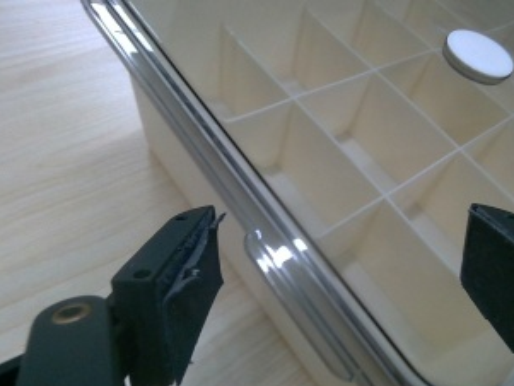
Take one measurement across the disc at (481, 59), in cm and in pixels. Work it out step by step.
True span ≈ 3.6 cm
Edge pixels: (444, 40), (511, 74)
Span in pixels = √((511 − 444)² + (74 − 40)²) = 75 px
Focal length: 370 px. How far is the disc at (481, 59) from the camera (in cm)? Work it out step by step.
Distance = focal length × true span ÷ span in pixels = 370 × 3.6 ÷ 75 = 17.8 cm
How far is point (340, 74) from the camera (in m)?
0.22
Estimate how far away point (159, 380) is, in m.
0.07
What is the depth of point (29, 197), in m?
0.17
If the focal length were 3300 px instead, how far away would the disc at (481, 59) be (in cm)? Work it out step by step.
Distance = focal length × true span ÷ span in pixels = 3300 × 3.6 ÷ 75 = 158.4 cm
